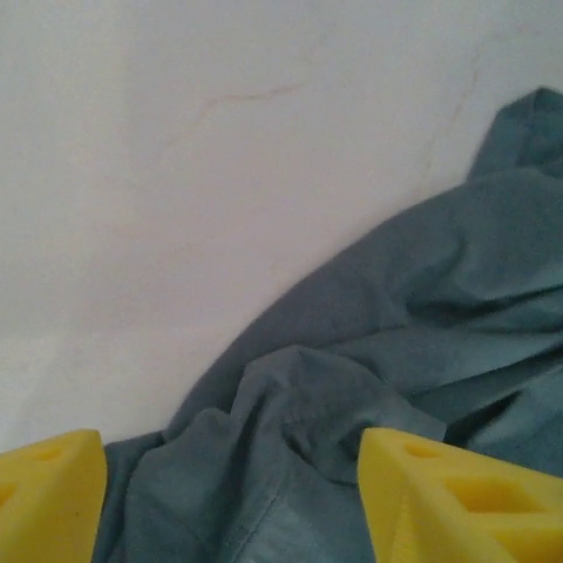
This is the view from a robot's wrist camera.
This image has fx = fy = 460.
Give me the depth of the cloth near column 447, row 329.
250 mm
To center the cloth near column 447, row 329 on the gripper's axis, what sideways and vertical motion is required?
119 mm to the right, 60 mm down
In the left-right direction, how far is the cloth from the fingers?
119 mm to the right
